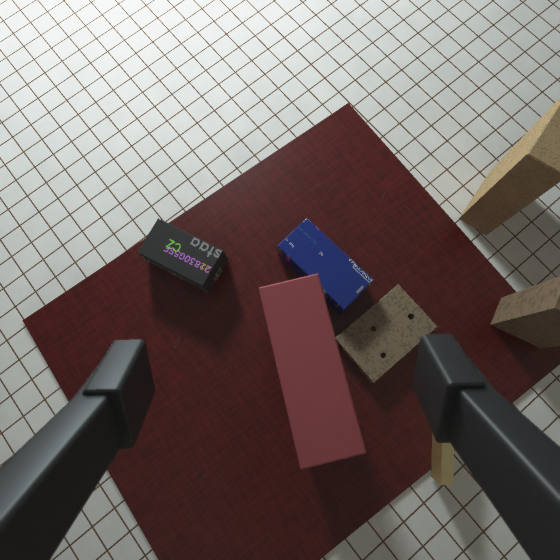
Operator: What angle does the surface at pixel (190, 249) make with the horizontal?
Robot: around 0°
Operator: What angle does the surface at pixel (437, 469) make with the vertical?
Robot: around 1°
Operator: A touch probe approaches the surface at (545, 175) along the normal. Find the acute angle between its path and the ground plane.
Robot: around 0°
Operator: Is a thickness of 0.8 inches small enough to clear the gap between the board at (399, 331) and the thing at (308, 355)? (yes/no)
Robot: no
